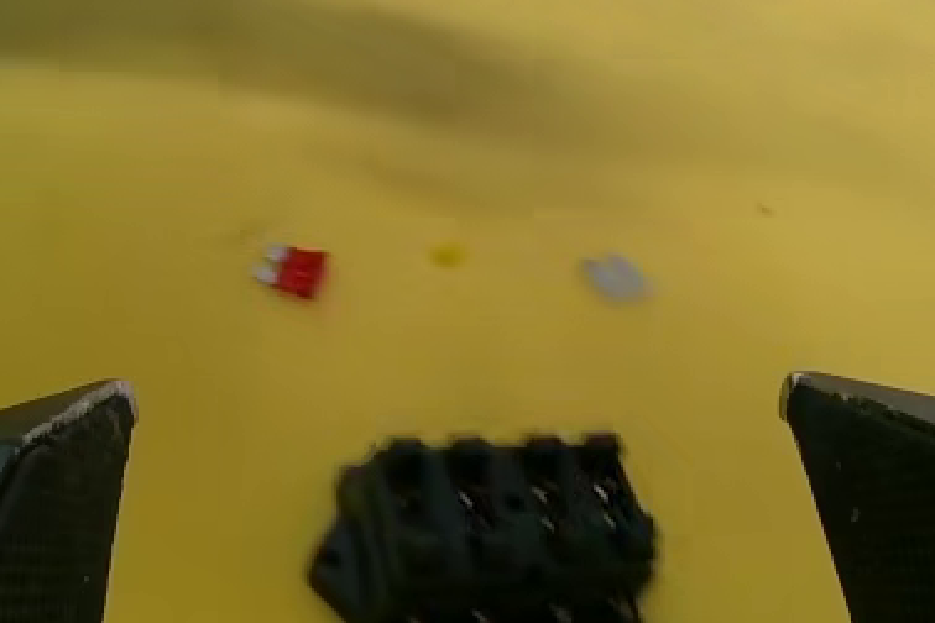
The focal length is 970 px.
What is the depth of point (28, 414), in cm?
8.5
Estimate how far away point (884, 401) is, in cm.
8.8
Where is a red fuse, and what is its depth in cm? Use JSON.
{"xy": [290, 268], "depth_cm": 27.9}
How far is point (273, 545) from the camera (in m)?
0.218
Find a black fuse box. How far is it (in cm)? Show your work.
Position in the image: (471, 552)
Edge pixels: (309, 567), (653, 534)
Size in the image = sqrt((653 - 309)^2 + (567 - 534)^2) = 346 px
True size: about 7.4 cm
Distance = focal length * true size / size in the image = 970 * 7.4 / 346 = 20.7 cm
